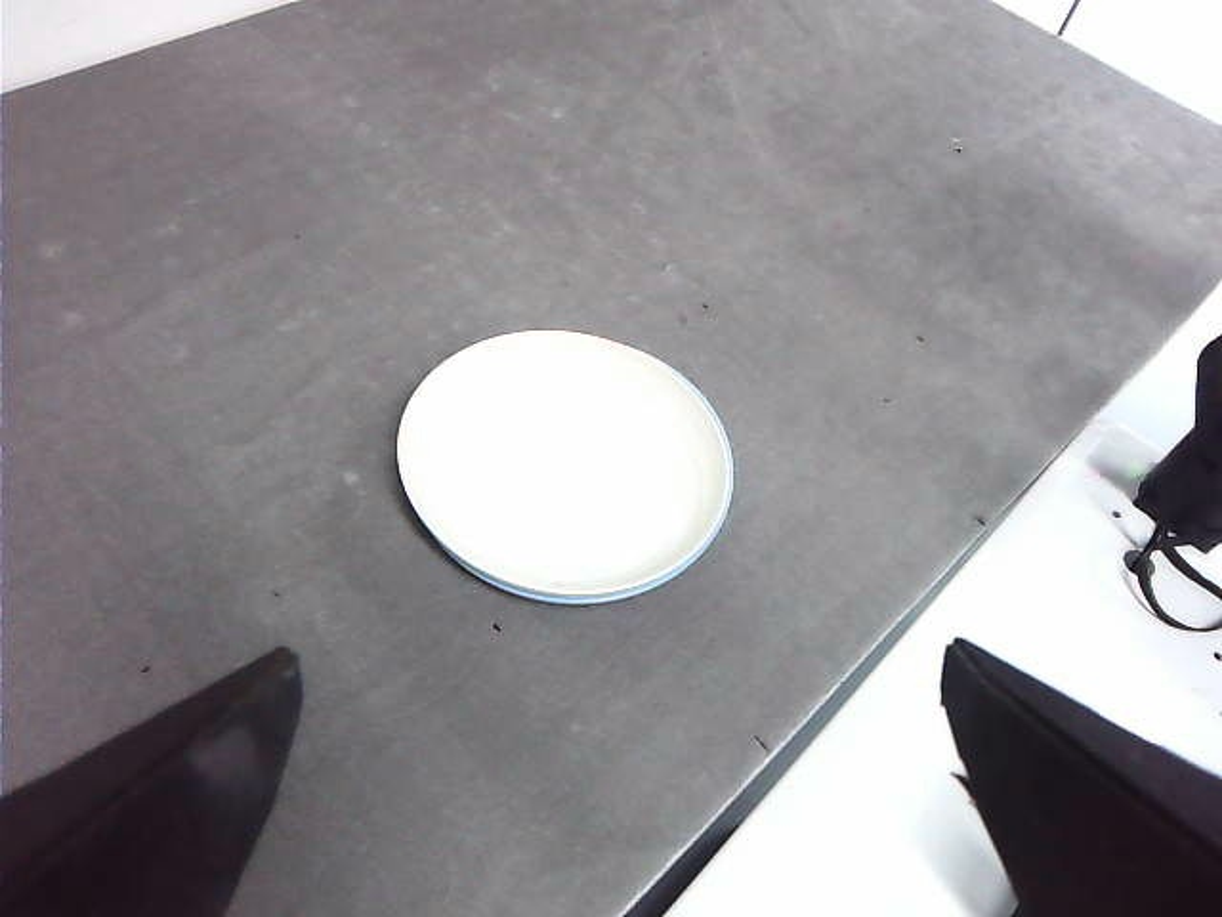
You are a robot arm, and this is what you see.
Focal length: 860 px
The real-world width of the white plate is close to 211 mm.
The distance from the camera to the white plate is 558 mm.
